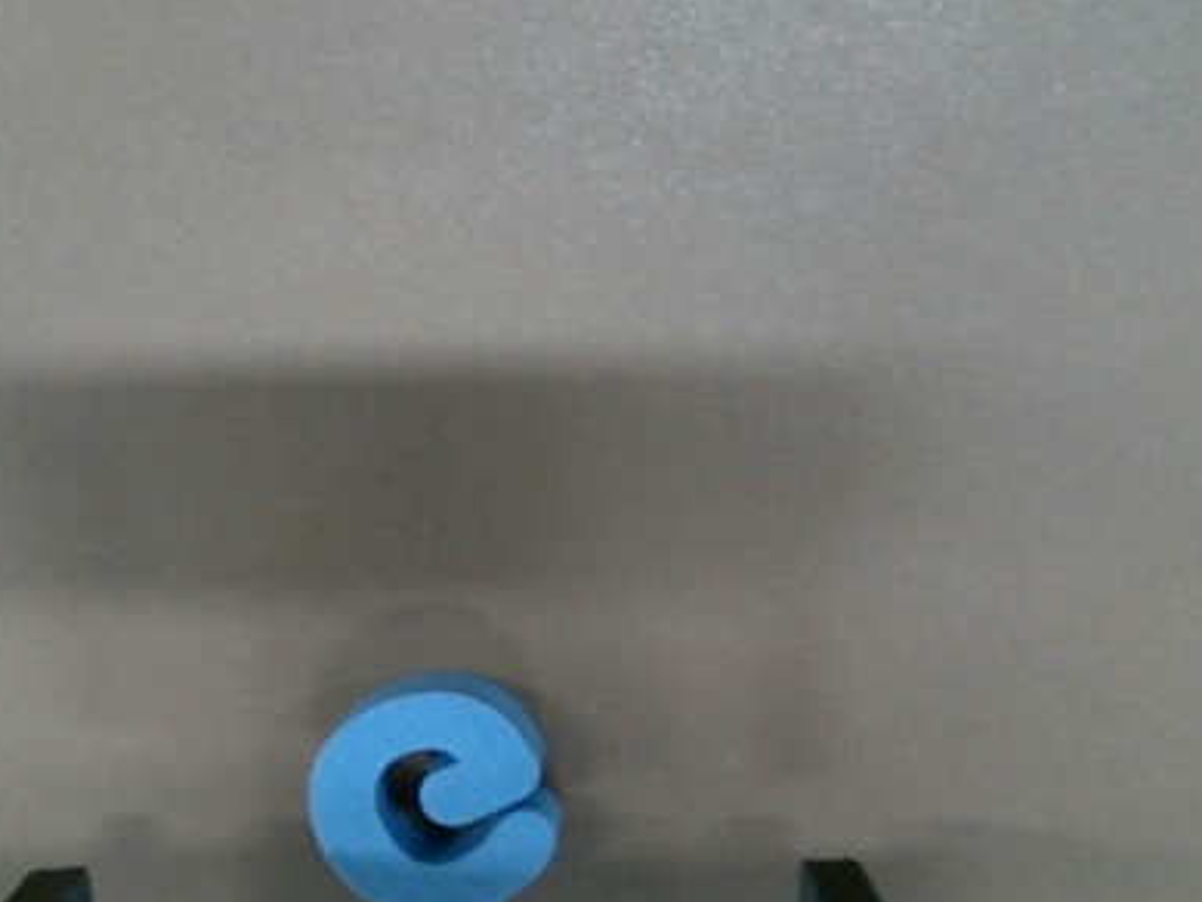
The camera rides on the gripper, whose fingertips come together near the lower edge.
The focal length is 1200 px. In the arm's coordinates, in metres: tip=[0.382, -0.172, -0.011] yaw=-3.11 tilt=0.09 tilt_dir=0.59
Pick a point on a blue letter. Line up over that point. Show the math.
Blue letter: pixel (427, 795)
Where the gripper would land: (451, 881)
Offset right in the image ≈ -0.001 m
Offset up in the image ≈ 0.016 m
Image right, in the arm's axes = (cos(yaw), sin(yaw)) = (cos(-3.11), sin(-3.11)) = (-1.000, -0.032)
Image up, in the arm's axes = (-sin(yaw), cos(yaw)) = (0.032, -1.000)
Move = offset right · image right + offset up · image up = -0.001 · (-1.000, -0.032) + 0.016 · (0.032, -1.000) = (0.002, -0.016) m
New position = tip + move = (0.382, -0.172) + (0.002, -0.016) = (0.384, -0.188) m
Length of the move = √(0.002² + (-0.016)²) = 0.016 m
Lined up before the move (within 0.02 m)? 0.016 < 0.02, so yes
